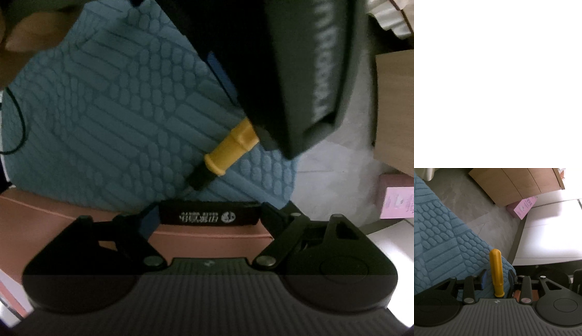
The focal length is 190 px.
the towel at (116, 116) depth value:
14.9 centimeters.
the point at (52, 163) distance to camera:
16.1 centimeters.
the point at (77, 33) distance from lens:
12.3 centimeters.
the towel at (116, 116) to the point at (143, 106) straight line:
2.8 centimeters.
depth at the point at (143, 106):
14.7 centimeters.
camera depth of the point at (185, 70):
13.9 centimeters.
